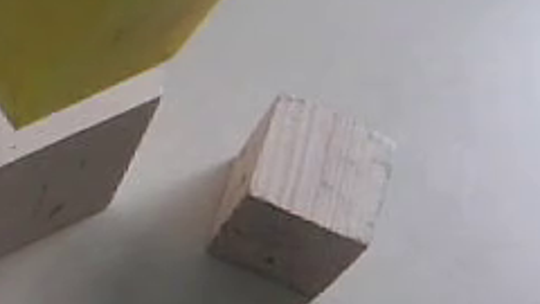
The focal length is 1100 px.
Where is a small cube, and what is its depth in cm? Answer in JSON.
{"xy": [307, 185], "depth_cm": 40.0}
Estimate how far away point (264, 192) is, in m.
0.395
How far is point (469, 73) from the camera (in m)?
0.507
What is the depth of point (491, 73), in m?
0.510
